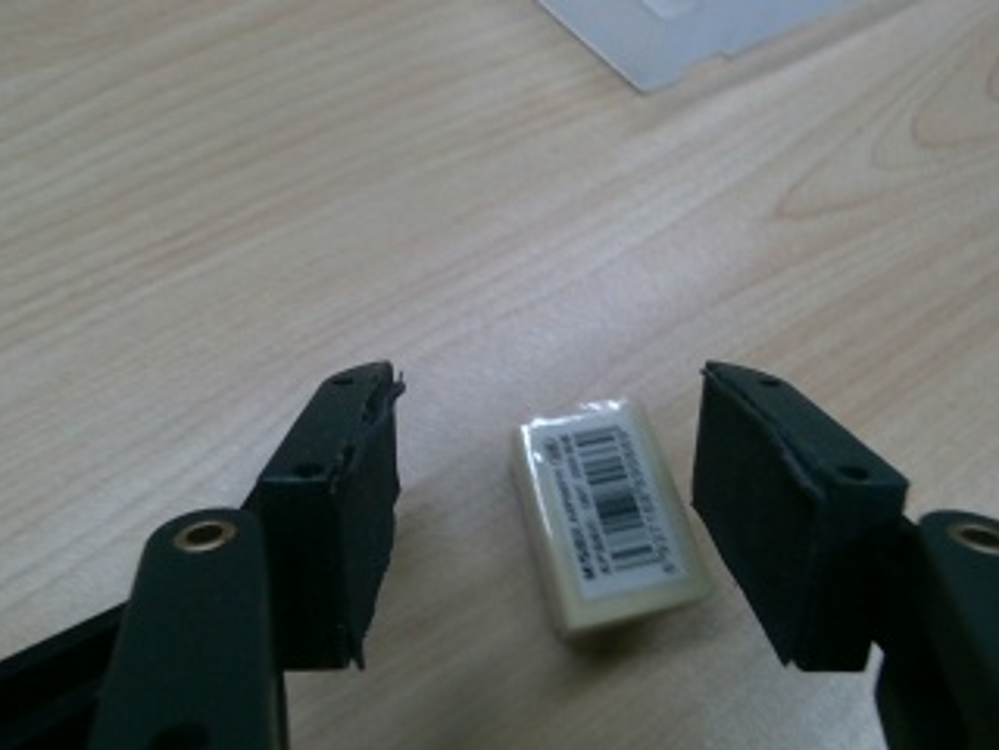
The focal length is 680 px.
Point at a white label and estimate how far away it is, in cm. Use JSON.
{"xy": [616, 523], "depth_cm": 10.4}
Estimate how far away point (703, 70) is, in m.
0.174
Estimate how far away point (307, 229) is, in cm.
14.5
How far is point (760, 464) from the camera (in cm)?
7.9
